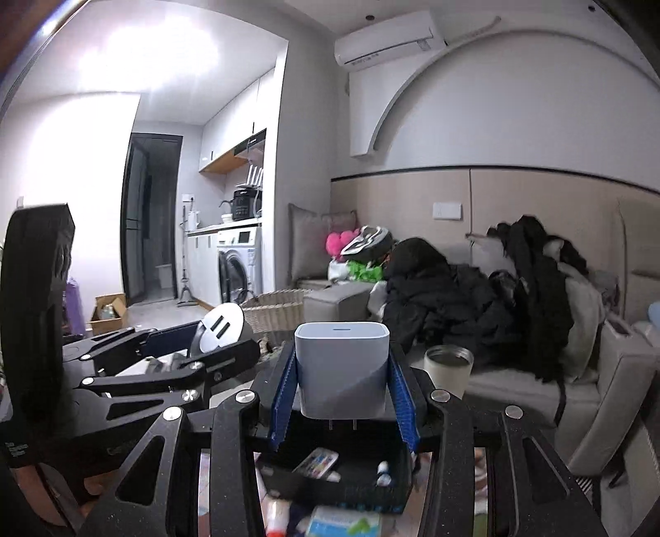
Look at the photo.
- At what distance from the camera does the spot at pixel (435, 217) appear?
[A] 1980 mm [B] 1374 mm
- B
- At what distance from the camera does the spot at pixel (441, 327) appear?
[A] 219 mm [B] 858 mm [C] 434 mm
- B
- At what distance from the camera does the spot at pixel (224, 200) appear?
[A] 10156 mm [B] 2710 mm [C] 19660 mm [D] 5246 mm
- B
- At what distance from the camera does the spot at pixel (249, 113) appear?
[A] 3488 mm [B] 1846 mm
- B
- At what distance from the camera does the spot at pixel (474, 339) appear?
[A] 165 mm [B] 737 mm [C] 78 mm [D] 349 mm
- B
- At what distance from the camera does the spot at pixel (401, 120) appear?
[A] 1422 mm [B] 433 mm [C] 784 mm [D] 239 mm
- A
